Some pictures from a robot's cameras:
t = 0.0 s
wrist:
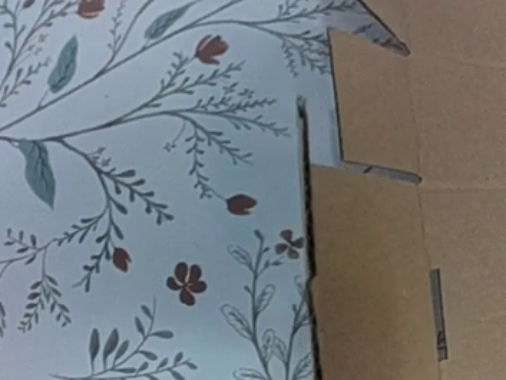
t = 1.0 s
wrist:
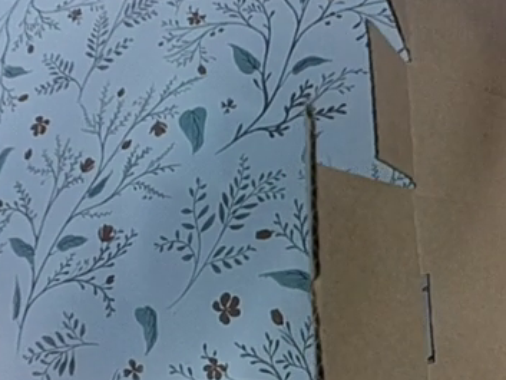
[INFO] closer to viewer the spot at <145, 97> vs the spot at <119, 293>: the spot at <119, 293>
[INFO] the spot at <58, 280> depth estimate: 29.9 cm
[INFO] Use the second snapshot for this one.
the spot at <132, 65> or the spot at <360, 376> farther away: the spot at <132, 65>
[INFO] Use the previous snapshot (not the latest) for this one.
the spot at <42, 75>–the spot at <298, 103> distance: 13.1 cm
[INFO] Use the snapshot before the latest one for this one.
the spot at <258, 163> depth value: 20.6 cm
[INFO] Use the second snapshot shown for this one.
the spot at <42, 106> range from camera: 35.4 cm
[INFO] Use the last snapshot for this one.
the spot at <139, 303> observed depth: 28.4 cm
